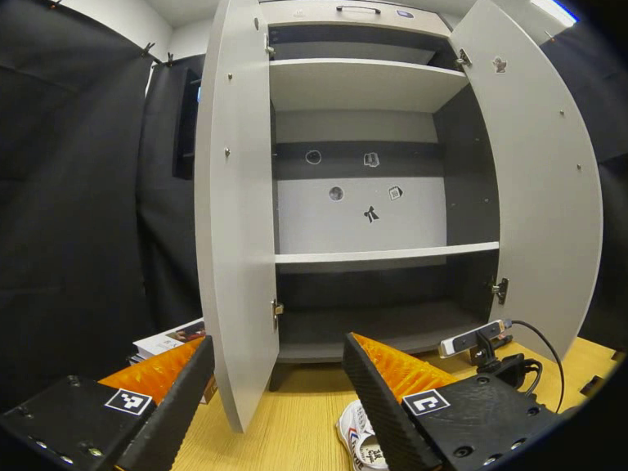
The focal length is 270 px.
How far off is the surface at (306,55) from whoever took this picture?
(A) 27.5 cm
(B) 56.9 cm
(B)
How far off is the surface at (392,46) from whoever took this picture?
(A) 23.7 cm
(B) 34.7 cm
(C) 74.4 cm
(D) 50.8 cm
(D)
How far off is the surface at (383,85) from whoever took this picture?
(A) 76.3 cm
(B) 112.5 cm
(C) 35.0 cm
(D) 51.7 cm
(D)
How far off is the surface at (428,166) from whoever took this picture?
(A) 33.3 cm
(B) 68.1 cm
(B)
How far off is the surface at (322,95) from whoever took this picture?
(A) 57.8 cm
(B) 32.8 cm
(A)
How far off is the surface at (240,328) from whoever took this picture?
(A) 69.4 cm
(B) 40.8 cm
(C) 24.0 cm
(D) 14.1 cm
(C)
